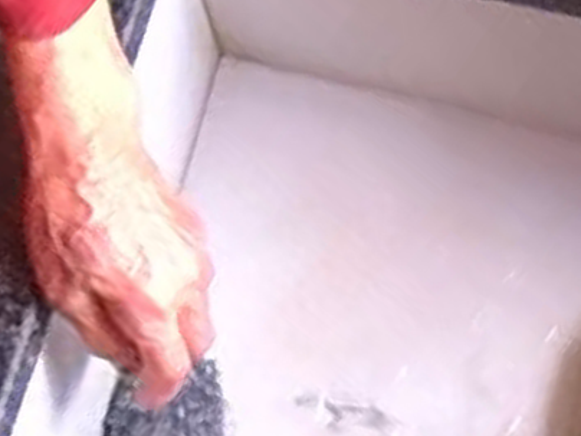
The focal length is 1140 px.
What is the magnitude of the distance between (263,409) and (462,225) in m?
0.169

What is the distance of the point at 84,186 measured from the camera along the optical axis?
19.63 inches

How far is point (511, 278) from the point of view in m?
0.702

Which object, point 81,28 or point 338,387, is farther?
point 338,387

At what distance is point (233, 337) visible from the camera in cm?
69.1

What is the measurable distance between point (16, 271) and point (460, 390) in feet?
0.915

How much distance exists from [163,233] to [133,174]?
29mm

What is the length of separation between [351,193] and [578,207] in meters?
0.145

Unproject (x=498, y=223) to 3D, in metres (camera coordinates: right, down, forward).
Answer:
(0.131, 0.003, 0.714)

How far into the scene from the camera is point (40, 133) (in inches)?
19.41

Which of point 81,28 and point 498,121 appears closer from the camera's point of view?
point 81,28

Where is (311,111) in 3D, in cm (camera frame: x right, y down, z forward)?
(1.4, -6.8, 74.3)

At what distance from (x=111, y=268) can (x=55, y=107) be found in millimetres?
70

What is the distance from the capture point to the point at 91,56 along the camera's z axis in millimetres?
496

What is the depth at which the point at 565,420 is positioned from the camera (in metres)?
0.669

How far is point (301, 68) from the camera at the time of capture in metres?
0.744

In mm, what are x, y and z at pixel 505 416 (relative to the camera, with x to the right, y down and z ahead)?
(128, 118, 668)

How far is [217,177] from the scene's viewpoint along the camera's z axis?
730 millimetres

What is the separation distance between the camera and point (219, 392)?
66.5 cm

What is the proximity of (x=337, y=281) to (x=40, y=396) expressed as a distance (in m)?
0.219
